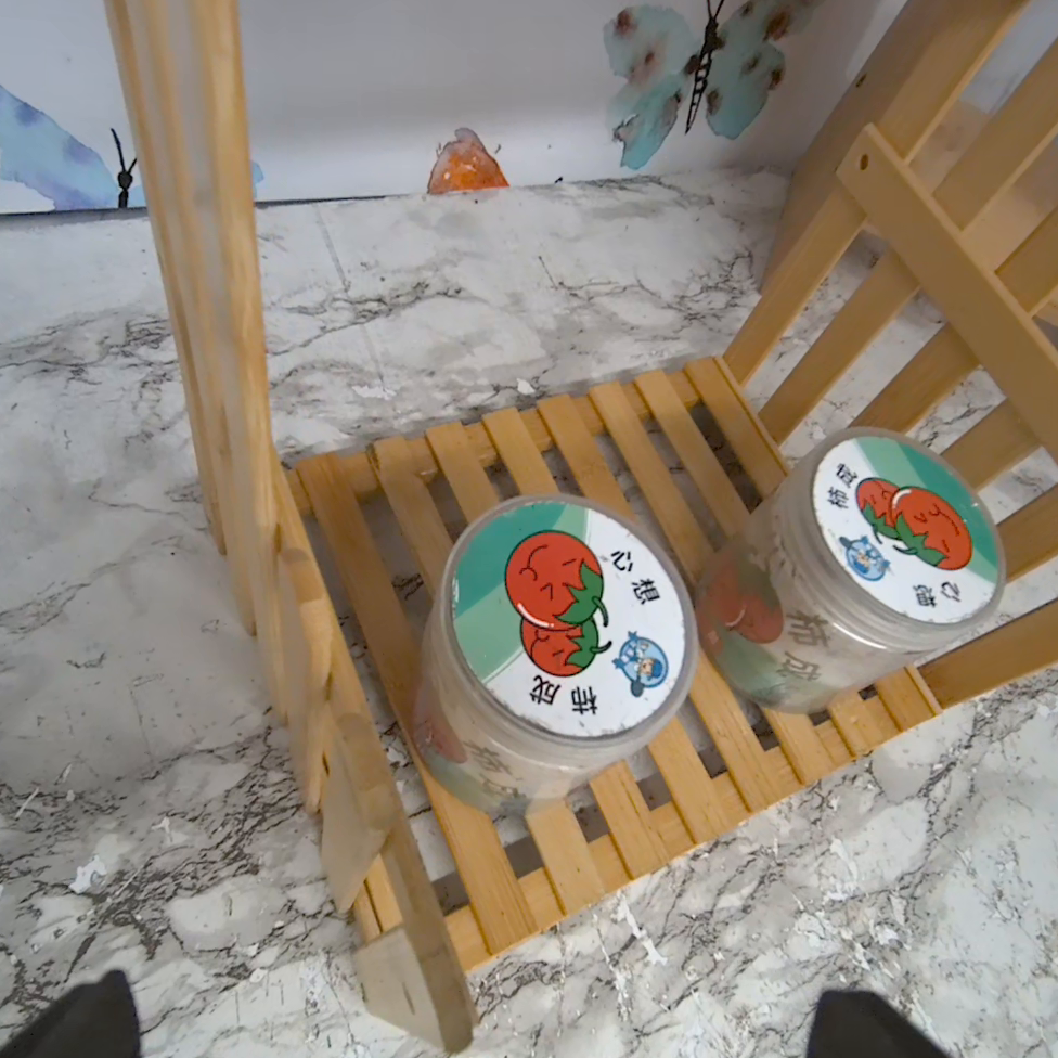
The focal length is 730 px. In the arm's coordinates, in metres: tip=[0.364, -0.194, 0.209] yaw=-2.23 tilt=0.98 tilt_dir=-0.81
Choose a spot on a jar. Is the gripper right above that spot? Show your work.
Jar: pixel (854, 576)
Spot straight below the gripper: (436, 1022)
Gap right in the image ≈ 0.153 m
Gap up in the image ≈ 0.126 m
Image right, in the arm's axes = (cos(yaw), sin(yaw)) = (cos(-2.23), sin(-2.23)) = (-0.612, -0.790)
Image up, in the arm's axes = (-sin(yaw), cos(yaw)) = (0.790, -0.612)
Move = gap right * image right + gap up * image up = 0.153 * (-0.612, -0.790) + 0.126 * (0.790, -0.612) = (0.006, -0.198) m
Goal = tip + move = (0.364, -0.194) + (0.006, -0.198) = (0.370, -0.392) m
Distance to move = sqrt(0.006^2 + (-0.198)^2) = 0.198 m
Lined up (within 0.02 m)? 0.198 >= 0.02, so no
